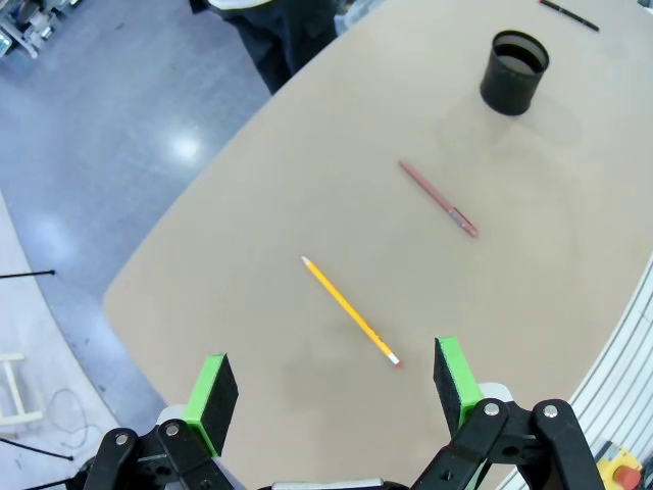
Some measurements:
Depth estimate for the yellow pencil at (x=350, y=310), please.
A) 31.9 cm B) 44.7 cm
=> B)
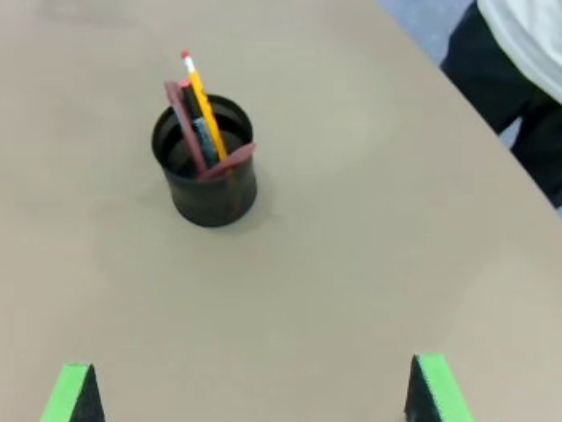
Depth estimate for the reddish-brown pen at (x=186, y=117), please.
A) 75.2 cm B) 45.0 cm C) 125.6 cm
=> B)
